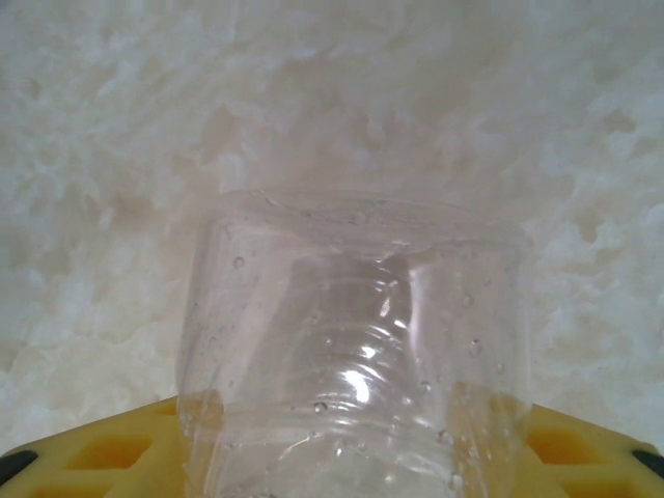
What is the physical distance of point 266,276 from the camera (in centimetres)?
23.9

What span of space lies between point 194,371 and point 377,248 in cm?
13.8

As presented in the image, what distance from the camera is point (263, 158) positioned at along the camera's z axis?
243mm

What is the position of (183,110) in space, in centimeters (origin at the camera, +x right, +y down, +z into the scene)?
(-9.7, -9.3, 26.5)

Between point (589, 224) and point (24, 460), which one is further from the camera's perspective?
point (589, 224)

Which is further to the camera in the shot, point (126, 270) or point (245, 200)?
point (126, 270)

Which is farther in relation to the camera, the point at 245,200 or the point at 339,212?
the point at 245,200

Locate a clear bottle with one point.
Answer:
[352, 343]

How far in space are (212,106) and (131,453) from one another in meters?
0.23

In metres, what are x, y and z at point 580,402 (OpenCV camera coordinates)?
(0.113, 0.067, 0.183)

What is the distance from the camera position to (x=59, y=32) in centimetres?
30.7

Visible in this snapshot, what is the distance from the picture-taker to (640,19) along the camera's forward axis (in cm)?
18.2

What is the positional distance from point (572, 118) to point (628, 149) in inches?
1.09

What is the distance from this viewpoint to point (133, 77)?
11.04 inches

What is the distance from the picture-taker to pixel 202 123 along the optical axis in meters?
0.26

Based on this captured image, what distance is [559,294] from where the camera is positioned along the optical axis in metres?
0.19

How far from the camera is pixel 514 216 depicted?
19.6 centimetres

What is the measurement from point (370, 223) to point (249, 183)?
0.08 metres
